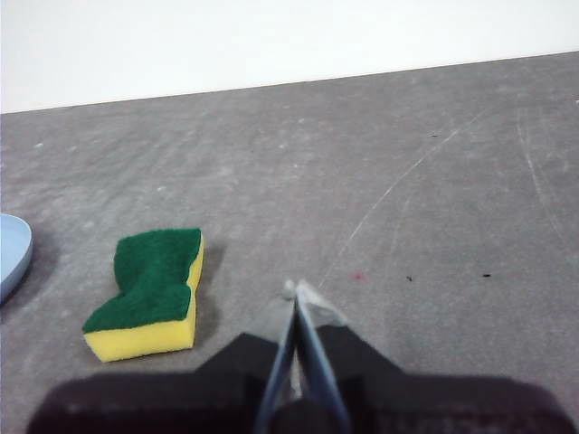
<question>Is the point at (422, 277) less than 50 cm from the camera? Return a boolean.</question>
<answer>true</answer>
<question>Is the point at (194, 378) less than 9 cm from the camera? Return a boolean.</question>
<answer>true</answer>
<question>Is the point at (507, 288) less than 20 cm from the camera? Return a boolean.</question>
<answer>false</answer>
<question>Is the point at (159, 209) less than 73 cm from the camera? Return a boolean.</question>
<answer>true</answer>
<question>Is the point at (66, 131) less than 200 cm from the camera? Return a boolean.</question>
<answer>true</answer>
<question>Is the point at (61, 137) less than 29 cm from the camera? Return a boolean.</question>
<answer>false</answer>
